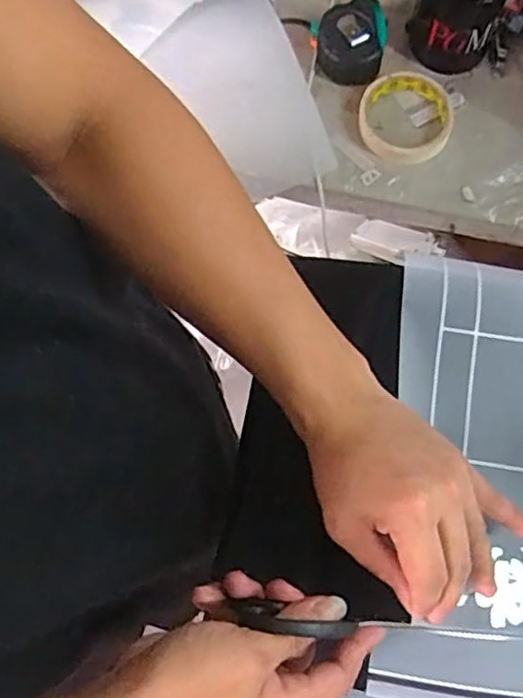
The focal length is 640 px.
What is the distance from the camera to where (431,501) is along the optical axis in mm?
323

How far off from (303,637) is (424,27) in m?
0.59

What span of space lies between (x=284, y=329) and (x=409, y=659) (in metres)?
0.22

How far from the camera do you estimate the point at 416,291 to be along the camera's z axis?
0.46 meters

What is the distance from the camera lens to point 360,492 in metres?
0.34

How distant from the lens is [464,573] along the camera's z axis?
13.62 inches

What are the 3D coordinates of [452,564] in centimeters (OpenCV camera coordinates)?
(10.5, 11.8, 33.5)

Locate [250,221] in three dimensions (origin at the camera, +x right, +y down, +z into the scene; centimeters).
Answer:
(-0.4, -7.2, 36.9)

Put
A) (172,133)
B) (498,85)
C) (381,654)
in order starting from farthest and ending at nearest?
(498,85), (381,654), (172,133)

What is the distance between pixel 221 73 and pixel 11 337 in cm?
45.9

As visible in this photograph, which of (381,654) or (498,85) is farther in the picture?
(498,85)

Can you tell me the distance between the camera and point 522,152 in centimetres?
63.1

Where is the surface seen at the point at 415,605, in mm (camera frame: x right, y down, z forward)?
(90, 147, 355)

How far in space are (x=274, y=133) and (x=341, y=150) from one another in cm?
6.9

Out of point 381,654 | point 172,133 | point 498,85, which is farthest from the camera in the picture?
point 498,85

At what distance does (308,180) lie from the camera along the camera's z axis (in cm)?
64.6

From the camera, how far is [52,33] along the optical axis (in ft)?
0.95

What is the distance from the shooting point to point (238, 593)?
37.9 centimetres

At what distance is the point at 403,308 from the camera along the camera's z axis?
45.6 cm

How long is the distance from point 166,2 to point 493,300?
1.435 ft

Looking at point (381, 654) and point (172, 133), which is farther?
point (381, 654)

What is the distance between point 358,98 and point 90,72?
408 millimetres
